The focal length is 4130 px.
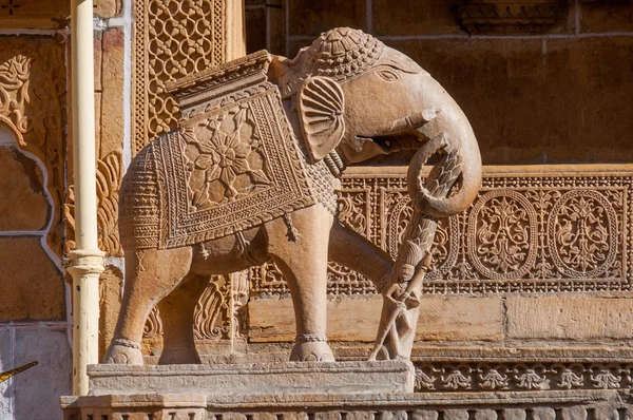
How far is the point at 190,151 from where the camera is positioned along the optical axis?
1878 cm

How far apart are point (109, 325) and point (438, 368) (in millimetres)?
2017

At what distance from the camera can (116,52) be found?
24.0 m

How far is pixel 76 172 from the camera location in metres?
22.6

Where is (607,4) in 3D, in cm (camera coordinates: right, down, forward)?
(199, -141, 2834)

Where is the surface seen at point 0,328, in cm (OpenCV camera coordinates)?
(-189, 71, 2466)

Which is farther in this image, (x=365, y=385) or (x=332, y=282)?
(x=332, y=282)

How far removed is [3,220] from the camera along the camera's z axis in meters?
24.9

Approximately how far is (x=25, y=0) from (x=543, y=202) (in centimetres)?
331

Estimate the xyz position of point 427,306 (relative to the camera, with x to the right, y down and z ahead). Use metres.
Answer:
(0.66, 0.57, 24.45)

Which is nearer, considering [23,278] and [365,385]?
[365,385]

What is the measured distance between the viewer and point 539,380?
24.0 metres

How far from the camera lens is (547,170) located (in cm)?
2469

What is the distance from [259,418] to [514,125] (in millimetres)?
10955

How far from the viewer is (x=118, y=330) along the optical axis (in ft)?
62.0

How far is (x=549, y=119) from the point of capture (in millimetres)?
28391

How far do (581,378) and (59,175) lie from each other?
3333 millimetres

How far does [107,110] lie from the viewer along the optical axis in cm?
2384

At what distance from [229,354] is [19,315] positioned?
162 cm

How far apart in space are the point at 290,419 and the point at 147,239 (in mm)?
1410

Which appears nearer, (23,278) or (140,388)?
(140,388)
